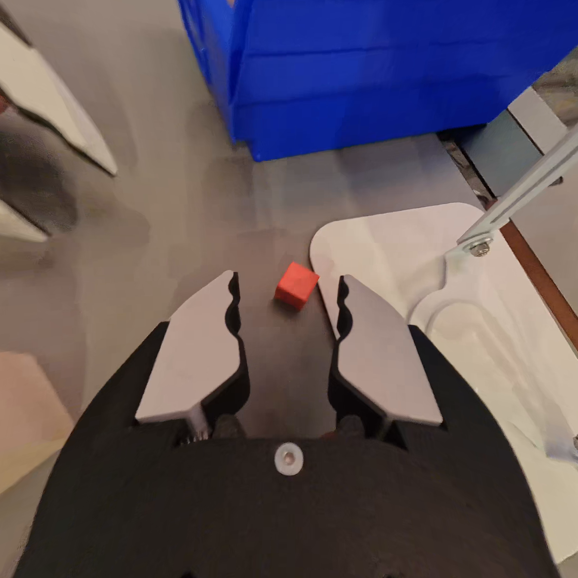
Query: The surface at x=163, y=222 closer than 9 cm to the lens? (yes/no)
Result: no
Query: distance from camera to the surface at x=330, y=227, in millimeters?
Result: 183 mm
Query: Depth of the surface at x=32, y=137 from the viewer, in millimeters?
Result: 178 mm
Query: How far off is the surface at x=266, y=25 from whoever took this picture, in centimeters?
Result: 11.2 cm
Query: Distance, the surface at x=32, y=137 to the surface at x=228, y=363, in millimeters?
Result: 239 mm
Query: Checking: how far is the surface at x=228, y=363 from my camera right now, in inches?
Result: 3.0 in
